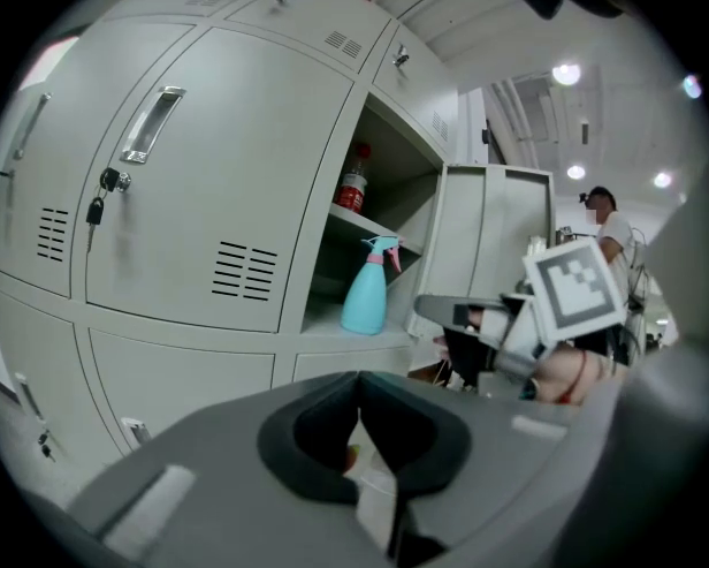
Checking: how far is the spray bottle located at (366, 300) from my camera right now in cm? Digits only. 29.7
Find the distance between the point at (230, 184) and the camera. Give it in cm. Digits only. 14.9
how far away is the point at (344, 354) from the camera in this shot
Give it in cm. Digits only. 27.1
